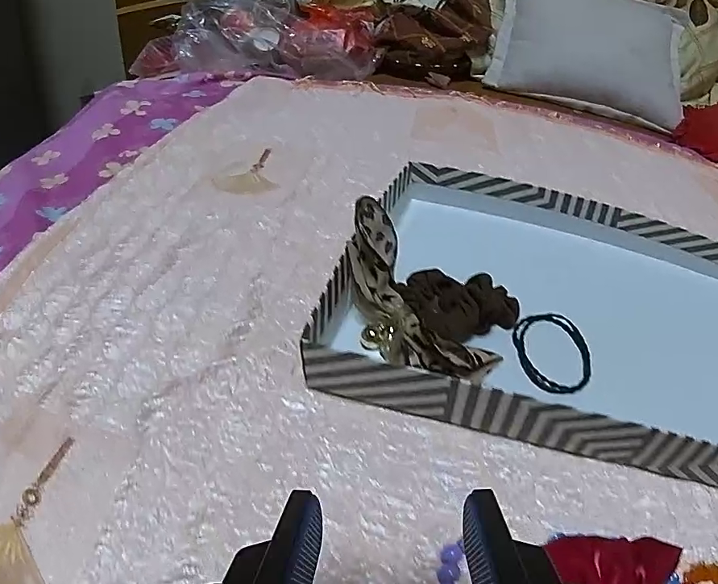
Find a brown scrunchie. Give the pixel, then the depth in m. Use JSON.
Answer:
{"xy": [459, 308], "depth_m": 0.282}

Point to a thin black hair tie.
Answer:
[552, 352]

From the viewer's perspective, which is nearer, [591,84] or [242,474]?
[242,474]

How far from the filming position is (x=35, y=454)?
0.23m

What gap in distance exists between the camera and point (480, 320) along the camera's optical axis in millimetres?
288

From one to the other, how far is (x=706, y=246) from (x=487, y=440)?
27.6 centimetres

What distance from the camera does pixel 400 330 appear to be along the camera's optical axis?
278 millimetres

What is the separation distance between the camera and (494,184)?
15.38 inches

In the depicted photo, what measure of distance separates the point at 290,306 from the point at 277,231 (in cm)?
9.4

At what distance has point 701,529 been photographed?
189 mm

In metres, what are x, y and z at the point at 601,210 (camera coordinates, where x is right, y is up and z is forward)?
(0.195, 0.072, 0.368)

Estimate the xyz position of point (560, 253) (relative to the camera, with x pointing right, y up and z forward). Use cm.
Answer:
(15.6, 3.4, 36.7)

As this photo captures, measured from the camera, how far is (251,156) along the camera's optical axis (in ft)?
1.68

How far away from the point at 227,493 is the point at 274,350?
95mm

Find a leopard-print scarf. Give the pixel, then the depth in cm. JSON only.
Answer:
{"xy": [387, 288], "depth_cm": 29.1}

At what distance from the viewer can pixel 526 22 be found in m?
0.86

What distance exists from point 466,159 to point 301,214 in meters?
0.20

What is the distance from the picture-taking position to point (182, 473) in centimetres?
22.5

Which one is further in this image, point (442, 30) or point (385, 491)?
point (442, 30)
